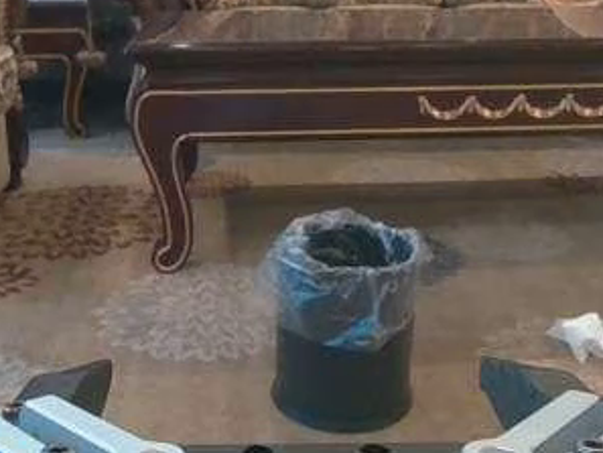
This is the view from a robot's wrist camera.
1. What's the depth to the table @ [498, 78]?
68.2 inches.
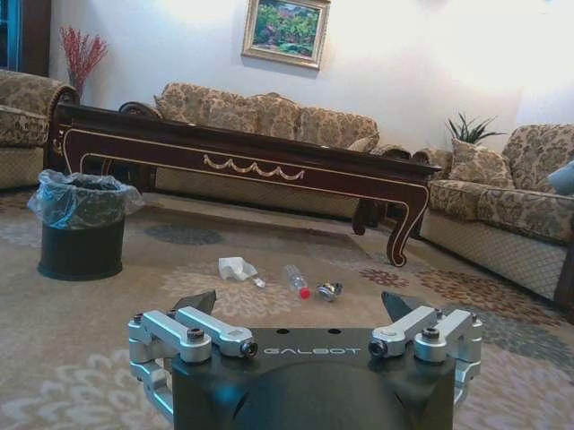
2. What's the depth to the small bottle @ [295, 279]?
45.6 inches.
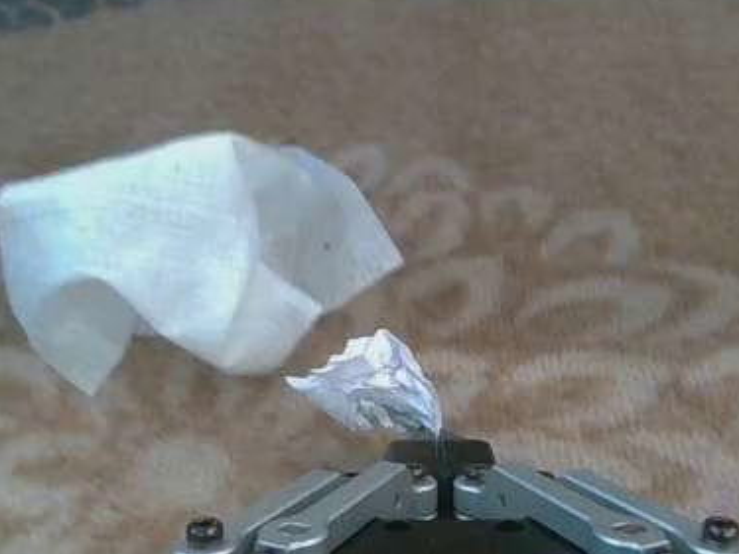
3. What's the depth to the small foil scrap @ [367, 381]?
8.4 inches.
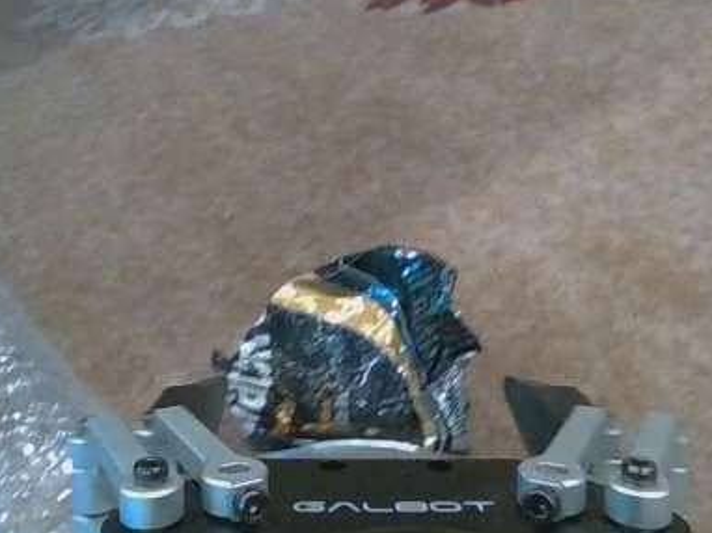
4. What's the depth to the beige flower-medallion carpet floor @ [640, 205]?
12.3 inches.
